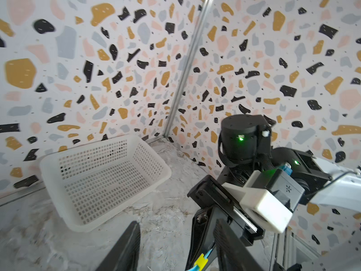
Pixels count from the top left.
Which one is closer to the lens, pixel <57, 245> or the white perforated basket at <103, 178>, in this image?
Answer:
pixel <57, 245>
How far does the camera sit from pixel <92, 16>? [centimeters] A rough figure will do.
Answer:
40 cm
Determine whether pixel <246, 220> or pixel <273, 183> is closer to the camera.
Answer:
pixel <273, 183>
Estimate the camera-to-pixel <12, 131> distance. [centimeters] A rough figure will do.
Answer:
38 cm
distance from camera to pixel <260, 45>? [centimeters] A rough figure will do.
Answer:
65 cm
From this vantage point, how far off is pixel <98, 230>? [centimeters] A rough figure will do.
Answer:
44 cm
